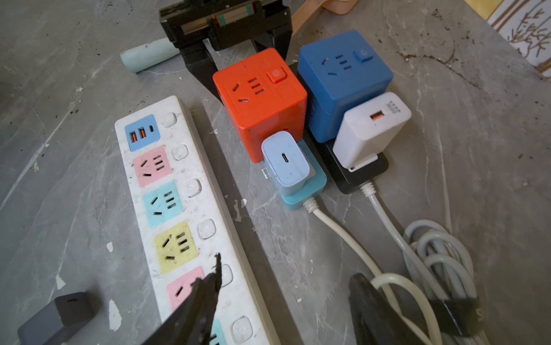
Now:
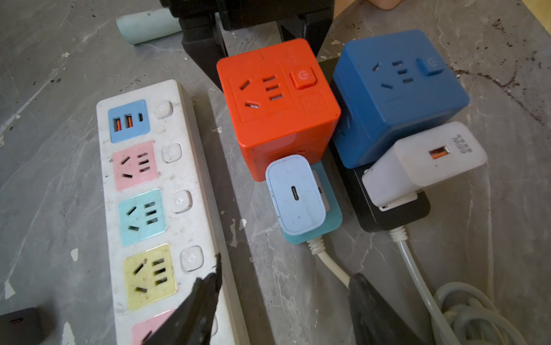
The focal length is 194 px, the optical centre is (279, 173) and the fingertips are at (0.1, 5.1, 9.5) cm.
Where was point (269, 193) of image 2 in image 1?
[266, 162]
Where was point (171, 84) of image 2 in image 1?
[173, 99]
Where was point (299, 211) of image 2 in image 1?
[290, 169]
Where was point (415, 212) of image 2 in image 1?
[378, 168]
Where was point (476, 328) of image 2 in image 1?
[432, 246]
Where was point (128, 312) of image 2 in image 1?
[162, 275]
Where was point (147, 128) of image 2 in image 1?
[158, 136]
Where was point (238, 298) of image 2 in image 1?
[247, 259]
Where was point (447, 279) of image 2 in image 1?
[413, 219]
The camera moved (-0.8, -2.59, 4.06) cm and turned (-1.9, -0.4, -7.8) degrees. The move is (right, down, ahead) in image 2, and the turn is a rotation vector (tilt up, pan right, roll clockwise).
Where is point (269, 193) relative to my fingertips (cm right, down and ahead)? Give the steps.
In image 1: (266, 162)
Lens distortion: small
With the camera's turn undone = (266, 162) rotated by (1.9, 0.4, 7.8) degrees = (269, 154)
Parallax in y = 154 - 193 = -39 px
Pixels from centre = 154 - 173 = -19 px
Depth = (focal length * move down - pixels from centre * move ahead) / parallax = (194 * (-2.59) - (-19) * 4.06) / (-39) = (-502.46 - (-77.14)) / (-39) = -425.32 / (-39) = 10.9 cm
Right of the camera = (x - centre x) * depth / focal length = (269 - 279) * 10.9 / 194 = -0.6 cm
Down from the camera = (y - centre y) * depth / focal length = (193 - 173) * 10.9 / 194 = 1.1 cm
From the fingertips = (right, down, depth) - fingertips = (-0.6, 1.1, 10.9) - (0.1, 5.1, 9.5) = (-0.7, -4.0, 1.4) cm
Would the fingertips close on that exact spot? no
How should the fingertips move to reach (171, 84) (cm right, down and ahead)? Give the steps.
In image 1: (173, 99)
Lens distortion: small, but non-square pixels can throw off triangulation
Depth by eye ~ 18.4 cm
Right of the camera ~ -10.3 cm
Down from the camera ~ -7.9 cm
From the fingertips = (right, down, depth) - fingertips = (-10.3, -7.9, 18.4) - (0.1, 5.1, 9.5) = (-10.4, -13.0, 8.9) cm
Would the fingertips close on that exact spot? no
